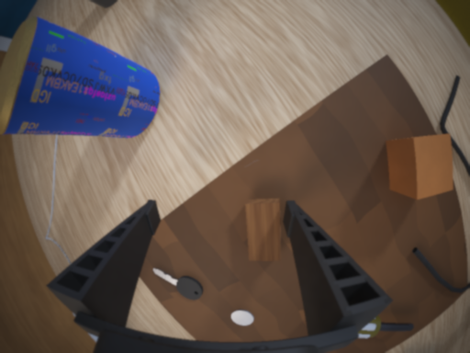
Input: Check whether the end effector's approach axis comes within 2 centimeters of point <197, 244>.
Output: no
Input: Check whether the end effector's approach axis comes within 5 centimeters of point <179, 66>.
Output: no
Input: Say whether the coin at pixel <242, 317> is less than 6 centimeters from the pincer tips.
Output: no
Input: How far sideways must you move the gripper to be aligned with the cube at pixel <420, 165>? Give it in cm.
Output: 11.8 centimeters right
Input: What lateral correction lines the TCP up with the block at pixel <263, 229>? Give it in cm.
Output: 2.9 centimeters right
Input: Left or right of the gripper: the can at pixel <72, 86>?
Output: left
